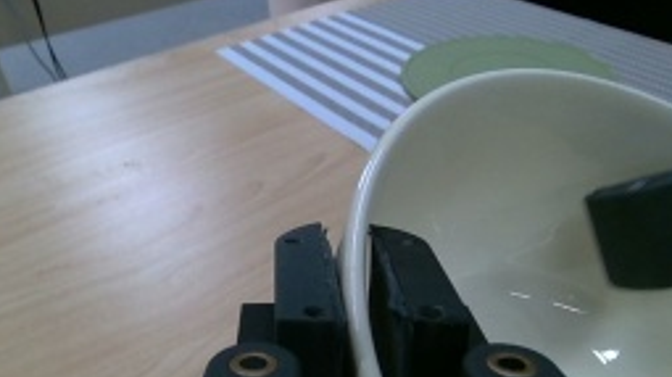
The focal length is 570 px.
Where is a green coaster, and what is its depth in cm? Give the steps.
Position in the image: (467, 56)
Endpoints: (401, 73), (587, 52)
Span in pixels = sqrt((587 - 401)**2 + (73 - 52)**2) = 187 px
Actual span ~ 15.7 cm
Depth = focal length * actual span / span in pixels = 570 * 15.7 / 187 = 47.9 cm
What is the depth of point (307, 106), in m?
0.43
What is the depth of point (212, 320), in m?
0.28
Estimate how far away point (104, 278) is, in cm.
30.3
